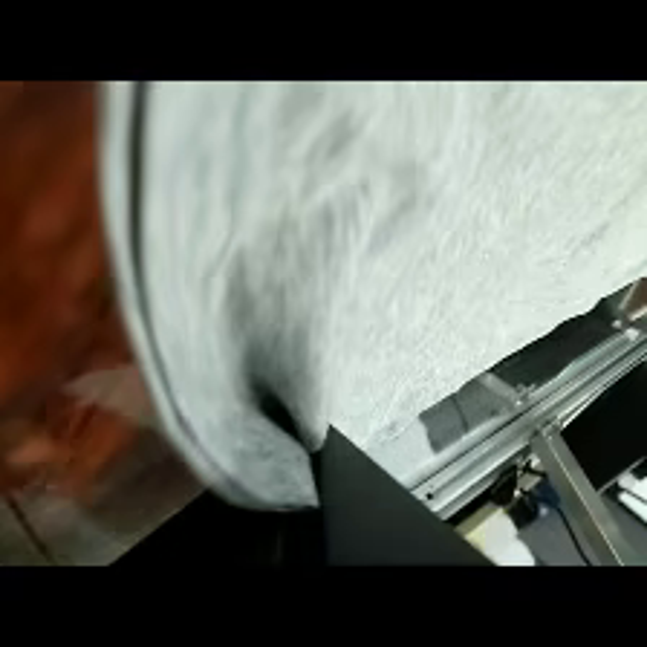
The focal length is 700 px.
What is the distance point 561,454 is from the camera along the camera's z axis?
0.604m

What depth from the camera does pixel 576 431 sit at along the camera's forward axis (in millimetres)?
696
